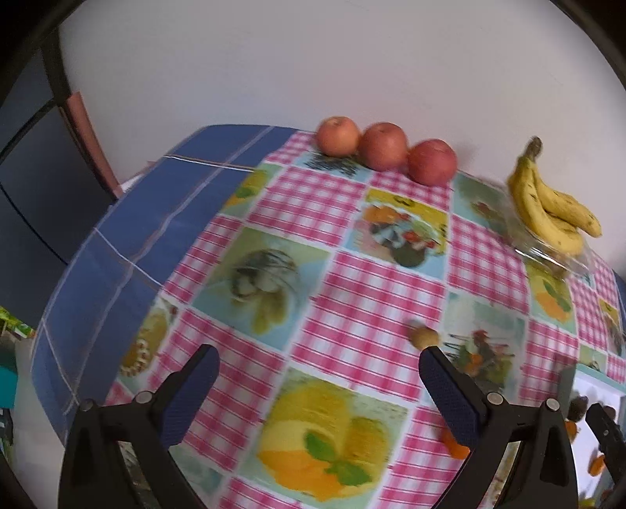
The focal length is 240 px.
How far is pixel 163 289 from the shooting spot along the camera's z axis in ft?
0.799

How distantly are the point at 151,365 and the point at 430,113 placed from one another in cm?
52.1

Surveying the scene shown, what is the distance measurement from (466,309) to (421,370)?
158 millimetres

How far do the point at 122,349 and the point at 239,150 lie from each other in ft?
1.246

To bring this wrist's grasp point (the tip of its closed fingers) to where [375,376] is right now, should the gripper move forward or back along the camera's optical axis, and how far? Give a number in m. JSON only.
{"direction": "forward", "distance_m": 0.063}

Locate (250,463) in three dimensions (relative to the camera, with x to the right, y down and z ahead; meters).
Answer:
(-0.056, 0.162, 0.154)

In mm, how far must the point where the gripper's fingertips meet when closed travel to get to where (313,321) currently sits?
92

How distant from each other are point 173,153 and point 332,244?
1.452 ft

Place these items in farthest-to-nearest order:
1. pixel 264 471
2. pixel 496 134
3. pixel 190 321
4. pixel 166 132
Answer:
pixel 166 132 → pixel 496 134 → pixel 190 321 → pixel 264 471

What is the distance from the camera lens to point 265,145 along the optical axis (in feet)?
1.290

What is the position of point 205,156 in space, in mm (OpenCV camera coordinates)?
(-217, -231, 391)

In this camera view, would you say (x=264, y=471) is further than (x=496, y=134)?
No

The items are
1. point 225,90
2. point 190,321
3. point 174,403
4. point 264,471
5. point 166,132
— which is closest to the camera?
point 174,403

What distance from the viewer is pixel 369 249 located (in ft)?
0.840

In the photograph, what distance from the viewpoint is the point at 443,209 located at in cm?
29.5

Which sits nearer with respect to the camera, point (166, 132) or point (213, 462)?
point (213, 462)

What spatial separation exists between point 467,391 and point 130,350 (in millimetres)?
303

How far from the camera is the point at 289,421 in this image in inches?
6.92

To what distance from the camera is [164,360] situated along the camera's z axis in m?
0.201

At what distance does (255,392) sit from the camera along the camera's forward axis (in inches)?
7.44

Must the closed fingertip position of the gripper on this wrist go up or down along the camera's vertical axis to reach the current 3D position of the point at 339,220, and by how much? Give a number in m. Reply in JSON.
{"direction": "up", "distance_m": 0.099}

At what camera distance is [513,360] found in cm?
18.3

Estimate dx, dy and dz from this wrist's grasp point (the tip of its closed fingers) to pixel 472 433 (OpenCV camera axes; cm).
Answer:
(5.3, 1.9, -7.5)

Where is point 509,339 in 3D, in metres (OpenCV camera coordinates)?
(0.212, 0.071, 0.194)

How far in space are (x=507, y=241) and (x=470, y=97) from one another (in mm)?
232

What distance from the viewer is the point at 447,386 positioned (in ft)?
0.249
